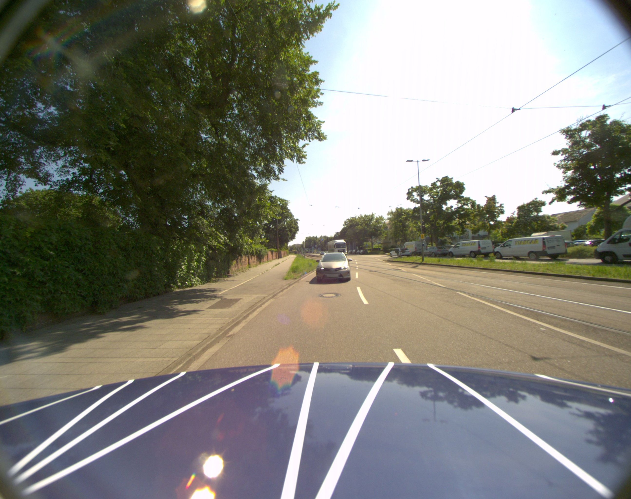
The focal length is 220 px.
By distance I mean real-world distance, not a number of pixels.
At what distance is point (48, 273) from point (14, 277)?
599 mm

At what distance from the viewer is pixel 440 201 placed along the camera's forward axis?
3419 cm

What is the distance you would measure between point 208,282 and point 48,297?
25.8 feet

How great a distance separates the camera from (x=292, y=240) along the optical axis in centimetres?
6638

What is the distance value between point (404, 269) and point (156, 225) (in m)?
15.2

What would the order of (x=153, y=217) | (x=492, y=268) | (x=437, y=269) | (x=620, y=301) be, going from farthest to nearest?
(x=437, y=269), (x=492, y=268), (x=153, y=217), (x=620, y=301)

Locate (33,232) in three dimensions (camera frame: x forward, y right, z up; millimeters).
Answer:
(4388, -5615, 392)

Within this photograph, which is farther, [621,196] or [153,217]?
[621,196]

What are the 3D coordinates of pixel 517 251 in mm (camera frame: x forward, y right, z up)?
(19398, 17553, 51)

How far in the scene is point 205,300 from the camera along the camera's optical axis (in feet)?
25.0

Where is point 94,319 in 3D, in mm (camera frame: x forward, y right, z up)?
(5543, -5568, -1693)

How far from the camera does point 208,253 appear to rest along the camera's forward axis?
506 inches

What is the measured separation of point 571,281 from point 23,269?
1615cm

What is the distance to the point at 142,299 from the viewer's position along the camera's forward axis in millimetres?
7277

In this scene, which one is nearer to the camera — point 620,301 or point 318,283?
point 620,301

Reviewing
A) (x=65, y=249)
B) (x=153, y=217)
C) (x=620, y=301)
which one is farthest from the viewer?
(x=153, y=217)

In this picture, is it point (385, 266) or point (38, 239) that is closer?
point (38, 239)

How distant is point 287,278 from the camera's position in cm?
1248

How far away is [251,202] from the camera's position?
30.0 feet

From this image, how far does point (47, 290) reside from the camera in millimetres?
4631

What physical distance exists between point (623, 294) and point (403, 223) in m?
40.4

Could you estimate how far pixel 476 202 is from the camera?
32420mm

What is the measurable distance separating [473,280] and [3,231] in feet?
47.5
